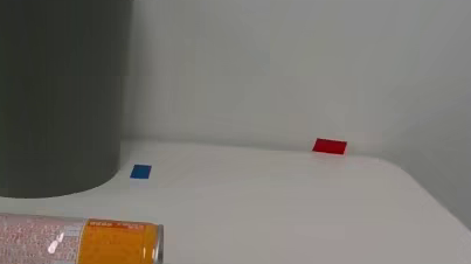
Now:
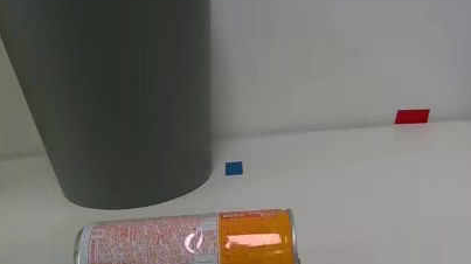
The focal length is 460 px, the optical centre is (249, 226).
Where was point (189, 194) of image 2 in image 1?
[87, 192]
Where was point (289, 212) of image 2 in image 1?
[159, 227]
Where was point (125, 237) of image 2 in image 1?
out of view
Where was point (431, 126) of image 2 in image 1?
[346, 159]
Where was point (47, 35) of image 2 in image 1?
out of view
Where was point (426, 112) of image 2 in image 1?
[343, 145]
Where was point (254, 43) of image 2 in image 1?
[182, 50]
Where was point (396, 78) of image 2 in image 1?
[318, 108]
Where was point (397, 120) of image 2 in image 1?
[315, 148]
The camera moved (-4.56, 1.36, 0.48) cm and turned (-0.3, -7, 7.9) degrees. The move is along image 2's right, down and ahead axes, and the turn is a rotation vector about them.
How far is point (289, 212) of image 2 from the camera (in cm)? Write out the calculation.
Match in image 1: (159, 227)
Lens distortion: small
Without the rotation = (159, 227) rotated by (0.3, 7, -7.9) degrees = (217, 233)
Disparity in x = 217 - 289 = -72 px
Pixels from centre = 217 - 249 = -32 px
Depth = (focal length · move right - pixels from centre · move ahead) / disparity = (460 · (-4.56) - (-32) · 0.48) / (-72) = (-2097.6 - (-15.36)) / (-72) = -2082.24 / (-72) = 28.9 cm
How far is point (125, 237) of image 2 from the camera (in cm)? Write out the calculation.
Match in image 1: out of view, so can't triangulate
Depth by eye ≈ 27.4 cm
